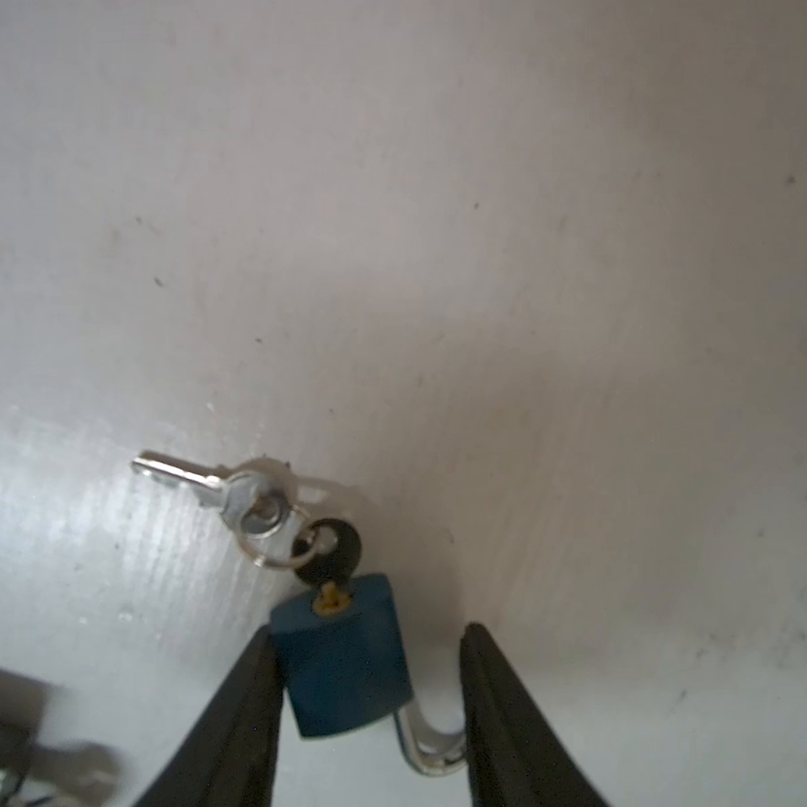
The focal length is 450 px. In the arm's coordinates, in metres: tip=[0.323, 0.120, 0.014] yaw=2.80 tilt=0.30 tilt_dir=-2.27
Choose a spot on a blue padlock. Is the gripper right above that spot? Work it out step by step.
Blue padlock: pixel (346, 674)
Spot straight below the gripper: (369, 650)
Offset right in the image ≈ -0.005 m
Offset up in the image ≈ 0.002 m
Image right, in the arm's axes = (cos(yaw), sin(yaw)) = (cos(2.80), sin(2.80)) = (-0.942, 0.335)
Image up, in the arm's axes = (-sin(yaw), cos(yaw)) = (-0.335, -0.942)
Move = offset right · image right + offset up · image up = -0.005 · (-0.942, 0.335) + 0.002 · (-0.335, -0.942) = (0.004, -0.004) m
Target = tip + move = (0.323, 0.120) + (0.004, -0.004) = (0.327, 0.116) m
Length of the move = √(0.004² + (-0.004)²) = 0.006 m
Lined up (within 0.02 m)? 0.006 < 0.02, so yes
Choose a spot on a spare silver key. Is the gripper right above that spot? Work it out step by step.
Spare silver key: pixel (195, 482)
Spot straight below the gripper: (369, 650)
Offset right in the image ≈ -0.034 m
Offset up in the image ≈ 0.035 m
Image right, in the arm's axes = (cos(yaw), sin(yaw)) = (cos(2.80), sin(2.80)) = (-0.942, 0.335)
Image up, in the arm's axes = (-sin(yaw), cos(yaw)) = (-0.335, -0.942)
Move = offset right · image right + offset up · image up = -0.034 · (-0.942, 0.335) + 0.035 · (-0.335, -0.942) = (0.020, -0.044) m
Target = tip + move = (0.323, 0.120) + (0.020, -0.044) = (0.343, 0.076) m
Length of the move = √(0.020² + (-0.044)²) = 0.048 m
Lined up (within 0.02 m)? 0.048 ≥ 0.02, so no
